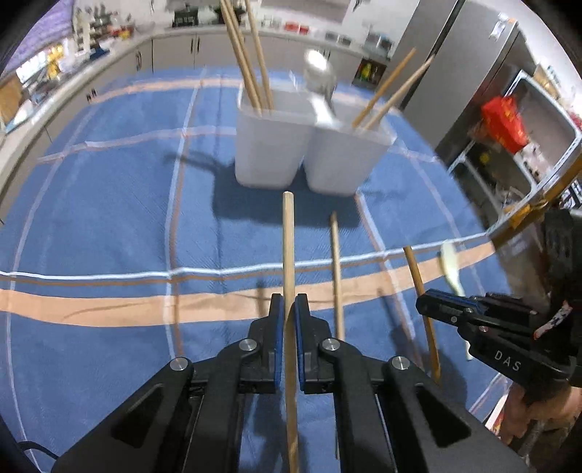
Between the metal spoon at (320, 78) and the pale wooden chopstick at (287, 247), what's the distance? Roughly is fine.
18 centimeters

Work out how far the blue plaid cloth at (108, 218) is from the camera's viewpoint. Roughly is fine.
17 centimeters

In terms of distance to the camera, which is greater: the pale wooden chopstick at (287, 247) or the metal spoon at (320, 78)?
the metal spoon

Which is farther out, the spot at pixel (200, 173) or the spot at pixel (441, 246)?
the spot at pixel (441, 246)

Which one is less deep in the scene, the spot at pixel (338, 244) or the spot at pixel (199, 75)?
the spot at pixel (338, 244)

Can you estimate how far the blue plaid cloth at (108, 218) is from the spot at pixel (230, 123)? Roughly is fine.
21 centimeters

